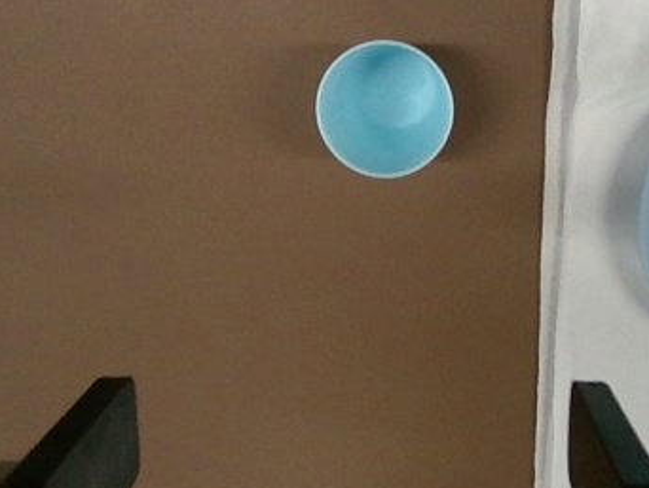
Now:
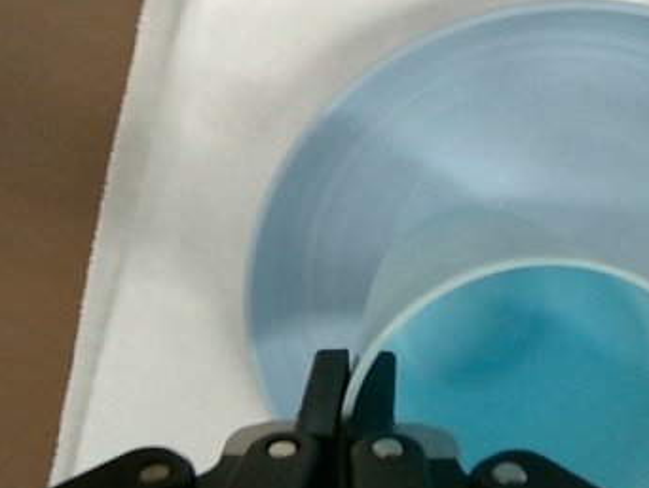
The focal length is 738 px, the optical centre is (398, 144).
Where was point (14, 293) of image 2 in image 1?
[512, 291]
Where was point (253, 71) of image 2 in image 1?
[611, 145]
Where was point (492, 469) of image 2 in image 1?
on the gripper
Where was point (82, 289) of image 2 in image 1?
[546, 279]
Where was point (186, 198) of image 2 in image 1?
[591, 217]
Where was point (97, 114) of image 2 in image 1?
[538, 188]
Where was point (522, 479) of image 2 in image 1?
on the gripper
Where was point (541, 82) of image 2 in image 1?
out of view
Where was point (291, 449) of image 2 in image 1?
on the gripper
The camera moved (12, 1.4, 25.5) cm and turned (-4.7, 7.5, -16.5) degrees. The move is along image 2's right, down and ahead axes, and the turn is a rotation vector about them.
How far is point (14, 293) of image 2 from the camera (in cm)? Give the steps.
Same point in image 1: (512, 291)
Lens distortion: small
With the camera's turn undone = (512, 291) rotated by (4.7, -7.5, 16.5) degrees = (378, 241)
Parallax in x = 378 − 14 = 364 px
Pixels from centre = 378 − 398 = -20 px
Depth = (focal length × move right − pixels from centre × move ahead) / parallax = (738 × 12 − (-20) × 25.5) / 364 = (8856 − (-510)) / 364 = 9366 / 364 = 25.7 cm
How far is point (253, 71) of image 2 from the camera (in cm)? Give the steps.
Same point in image 1: (611, 145)
Lens distortion: small
With the camera's turn undone = (611, 145) rotated by (4.7, -7.5, 16.5) degrees = (511, 131)
Parallax in x = 511 − 253 = 258 px
Pixels from centre = 511 − 398 = 113 px
Depth = (focal length × move right − pixels from centre × move ahead) / parallax = (738 × 12 − 113 × 25.5) / 258 = (8856 − 2881.5) / 258 = 5974.5 / 258 = 23.2 cm
